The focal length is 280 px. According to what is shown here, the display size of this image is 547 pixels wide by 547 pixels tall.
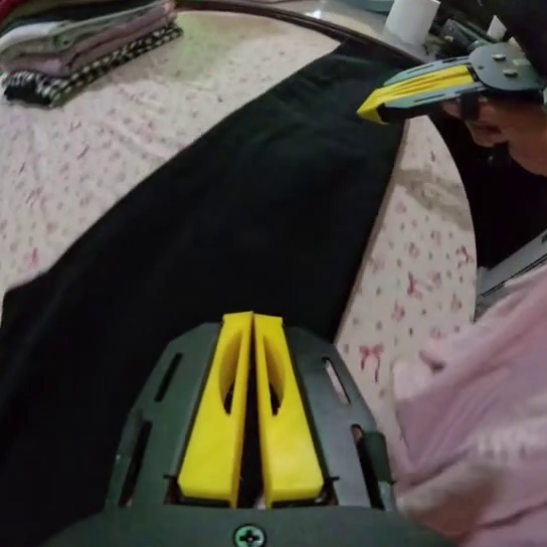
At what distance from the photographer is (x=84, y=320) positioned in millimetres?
253

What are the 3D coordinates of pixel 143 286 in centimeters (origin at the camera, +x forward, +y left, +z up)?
(28.0, 13.7, -1.0)

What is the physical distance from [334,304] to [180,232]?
19.0cm

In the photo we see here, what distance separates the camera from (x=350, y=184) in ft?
1.24

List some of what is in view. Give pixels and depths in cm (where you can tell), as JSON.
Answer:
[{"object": "paper roll", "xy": [410, 14]}, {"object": "black pants", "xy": [199, 229], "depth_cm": 31.9}]

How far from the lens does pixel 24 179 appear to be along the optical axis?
14.98 inches

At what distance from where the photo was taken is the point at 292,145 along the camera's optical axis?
1.310 feet

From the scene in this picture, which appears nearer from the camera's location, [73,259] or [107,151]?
[73,259]

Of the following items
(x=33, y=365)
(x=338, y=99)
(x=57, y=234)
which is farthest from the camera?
(x=338, y=99)

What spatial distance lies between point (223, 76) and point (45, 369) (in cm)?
62.3

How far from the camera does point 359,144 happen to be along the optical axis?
0.42 metres

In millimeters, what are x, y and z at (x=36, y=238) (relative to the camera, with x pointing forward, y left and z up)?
(329, 344, 66)

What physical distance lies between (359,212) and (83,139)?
0.49 meters

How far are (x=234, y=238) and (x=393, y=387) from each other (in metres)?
0.24

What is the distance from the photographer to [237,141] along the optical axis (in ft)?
1.29

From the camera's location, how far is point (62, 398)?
214mm

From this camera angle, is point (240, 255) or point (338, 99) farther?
point (338, 99)

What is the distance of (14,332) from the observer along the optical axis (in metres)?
0.23
